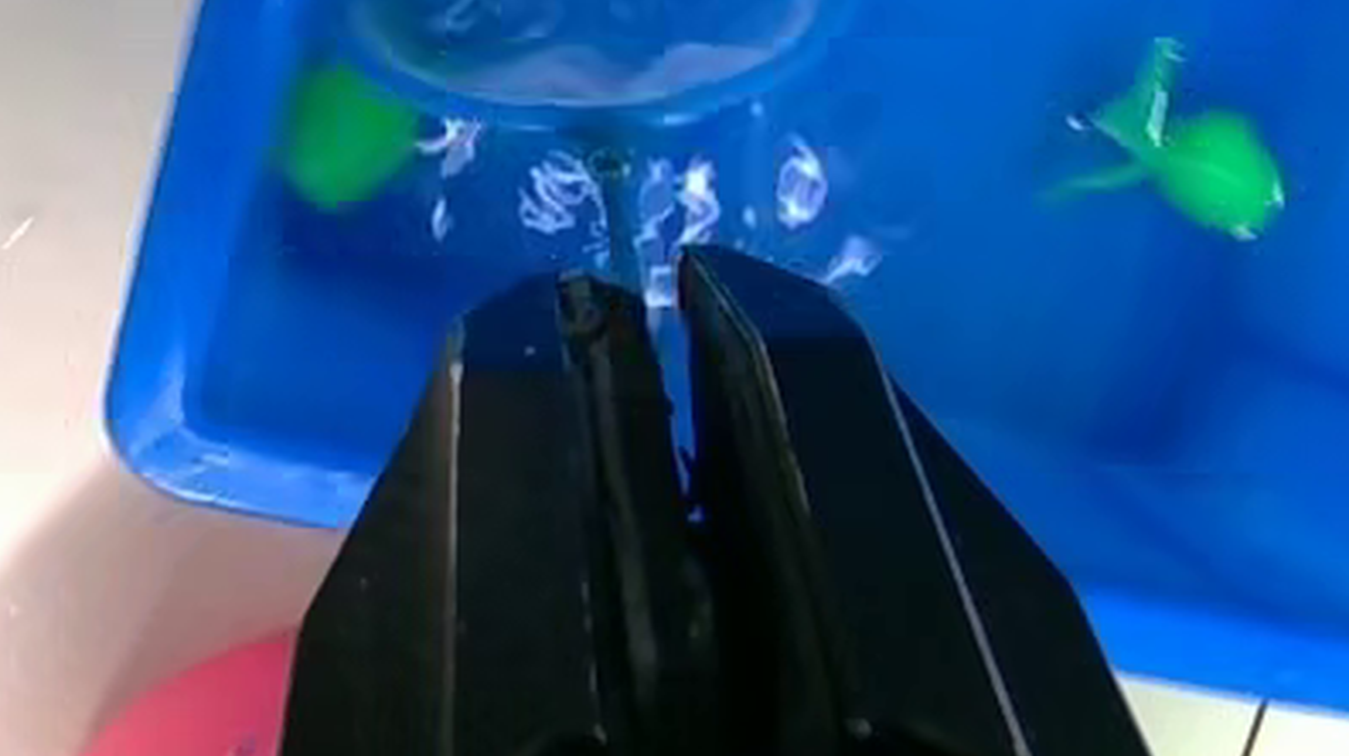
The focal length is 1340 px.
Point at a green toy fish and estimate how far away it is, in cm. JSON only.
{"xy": [1211, 158], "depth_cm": 23.3}
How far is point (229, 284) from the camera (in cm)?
15.6
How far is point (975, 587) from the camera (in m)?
0.06
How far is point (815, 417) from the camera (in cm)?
6.9
